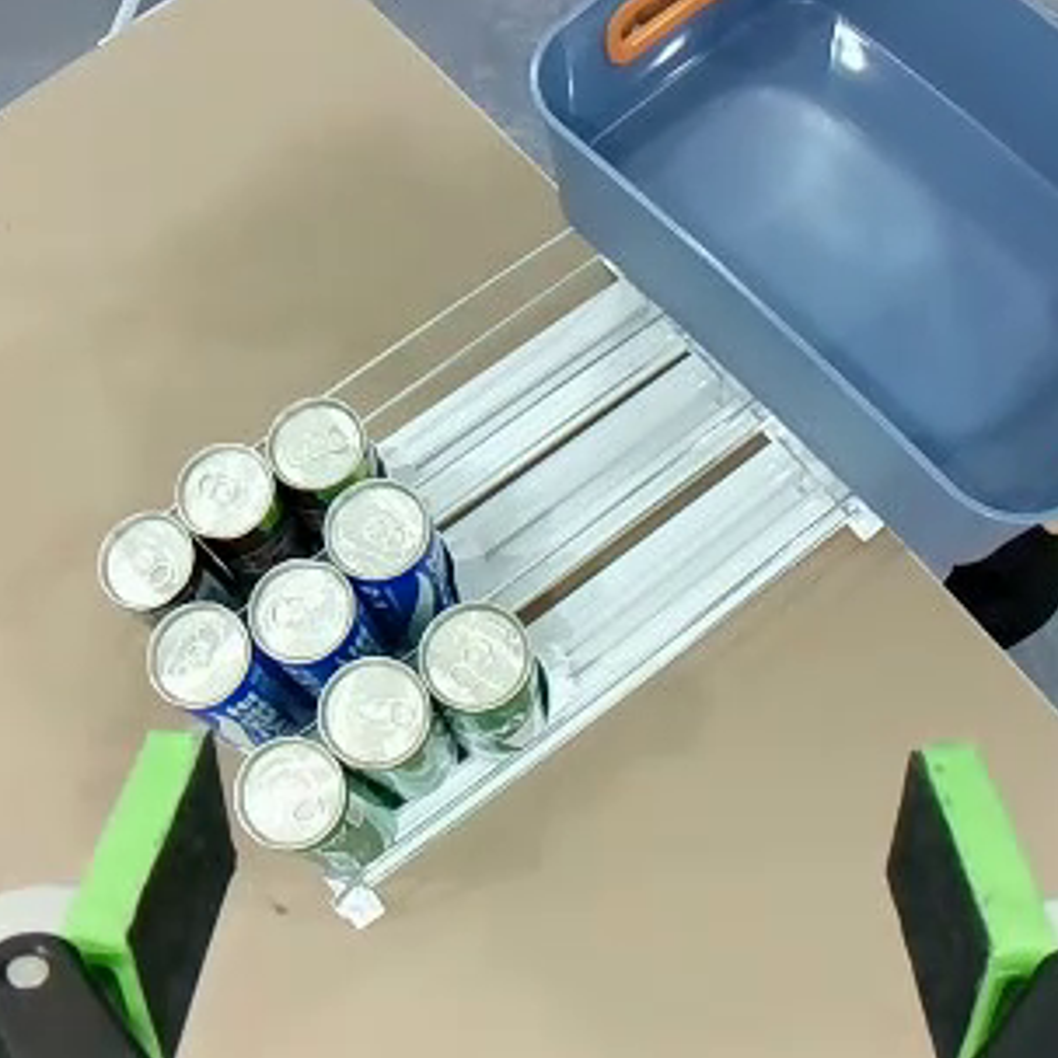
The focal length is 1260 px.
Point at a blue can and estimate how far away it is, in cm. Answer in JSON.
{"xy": [382, 542], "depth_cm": 59.2}
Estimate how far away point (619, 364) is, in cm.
77.5
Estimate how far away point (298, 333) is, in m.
0.807
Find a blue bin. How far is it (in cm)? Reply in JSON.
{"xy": [878, 179], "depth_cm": 58.4}
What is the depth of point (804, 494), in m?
0.730
